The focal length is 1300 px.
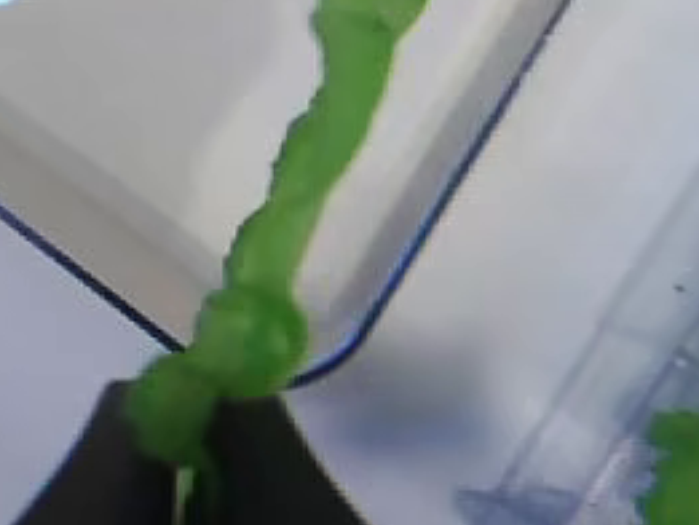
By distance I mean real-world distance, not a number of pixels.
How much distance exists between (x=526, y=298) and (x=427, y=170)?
0.035 m

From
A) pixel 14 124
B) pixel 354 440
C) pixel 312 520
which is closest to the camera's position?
pixel 312 520

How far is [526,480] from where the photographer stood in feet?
0.946

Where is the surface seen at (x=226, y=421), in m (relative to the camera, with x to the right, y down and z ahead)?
(-0.010, 0.013, 0.110)

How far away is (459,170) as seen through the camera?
26.7 centimetres

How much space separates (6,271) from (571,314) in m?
0.141

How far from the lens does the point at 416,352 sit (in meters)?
0.295

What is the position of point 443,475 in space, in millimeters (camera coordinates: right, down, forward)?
(20, 46, 294)

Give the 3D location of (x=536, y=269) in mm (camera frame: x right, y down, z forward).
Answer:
(40, 1, 287)

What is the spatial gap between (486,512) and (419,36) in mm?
105

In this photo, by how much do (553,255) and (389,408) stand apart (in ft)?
0.163

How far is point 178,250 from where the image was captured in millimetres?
310

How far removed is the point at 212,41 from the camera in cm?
30.6

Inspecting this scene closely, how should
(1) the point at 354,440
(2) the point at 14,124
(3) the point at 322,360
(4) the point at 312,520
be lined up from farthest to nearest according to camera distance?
(2) the point at 14,124 → (1) the point at 354,440 → (3) the point at 322,360 → (4) the point at 312,520

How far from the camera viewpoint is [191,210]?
309 millimetres

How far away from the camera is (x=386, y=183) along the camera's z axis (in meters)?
0.294

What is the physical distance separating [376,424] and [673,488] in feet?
0.220

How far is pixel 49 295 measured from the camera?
324 millimetres

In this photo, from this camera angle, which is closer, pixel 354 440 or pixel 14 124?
pixel 354 440

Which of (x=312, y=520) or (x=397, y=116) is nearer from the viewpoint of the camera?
(x=312, y=520)

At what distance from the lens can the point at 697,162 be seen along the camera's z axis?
0.908 ft

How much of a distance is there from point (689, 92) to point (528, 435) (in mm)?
79

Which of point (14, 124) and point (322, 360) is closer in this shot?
point (322, 360)
